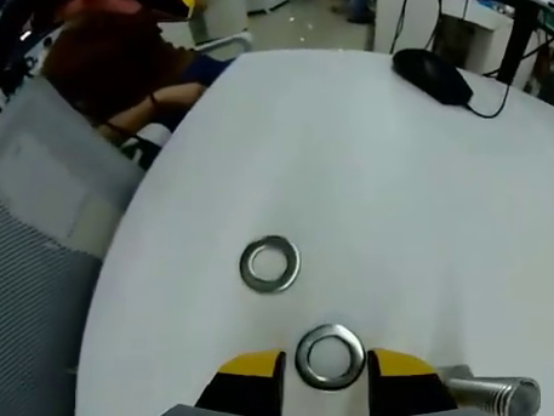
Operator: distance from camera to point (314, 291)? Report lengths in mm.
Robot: 134 millimetres or so.
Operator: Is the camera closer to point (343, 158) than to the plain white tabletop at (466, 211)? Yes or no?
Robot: No
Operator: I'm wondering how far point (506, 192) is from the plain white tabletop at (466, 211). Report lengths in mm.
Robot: Around 53 millimetres.
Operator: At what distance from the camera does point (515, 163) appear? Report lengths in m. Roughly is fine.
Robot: Roughly 0.16 metres.
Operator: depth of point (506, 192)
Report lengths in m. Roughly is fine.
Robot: I'd say 0.14 metres.
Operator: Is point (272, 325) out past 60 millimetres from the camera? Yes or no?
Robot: Yes
